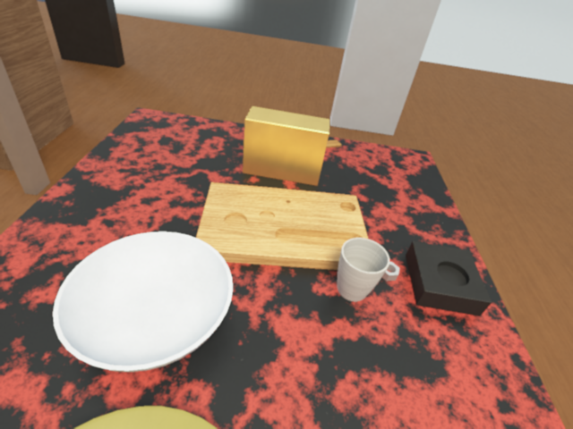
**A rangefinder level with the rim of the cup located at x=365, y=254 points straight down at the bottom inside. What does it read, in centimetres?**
4.9

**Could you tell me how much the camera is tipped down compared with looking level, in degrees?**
40

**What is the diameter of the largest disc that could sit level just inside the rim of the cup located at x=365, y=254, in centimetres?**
4.4

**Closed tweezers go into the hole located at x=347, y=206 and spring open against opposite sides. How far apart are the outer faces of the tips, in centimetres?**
2.2

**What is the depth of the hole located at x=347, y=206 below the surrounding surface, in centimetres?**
1.0

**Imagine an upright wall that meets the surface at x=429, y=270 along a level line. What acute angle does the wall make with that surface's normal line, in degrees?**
0

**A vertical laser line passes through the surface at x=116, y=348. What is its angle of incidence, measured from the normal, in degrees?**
32

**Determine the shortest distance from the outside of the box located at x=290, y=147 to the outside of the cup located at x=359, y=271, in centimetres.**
16.5

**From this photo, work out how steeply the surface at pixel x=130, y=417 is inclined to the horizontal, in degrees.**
31

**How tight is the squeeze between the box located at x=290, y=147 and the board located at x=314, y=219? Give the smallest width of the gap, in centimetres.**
3.5

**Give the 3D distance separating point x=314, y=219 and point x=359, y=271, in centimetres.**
12.4

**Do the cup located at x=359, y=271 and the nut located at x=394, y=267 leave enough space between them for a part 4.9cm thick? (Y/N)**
N.

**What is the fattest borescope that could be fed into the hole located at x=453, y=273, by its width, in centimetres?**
3.4

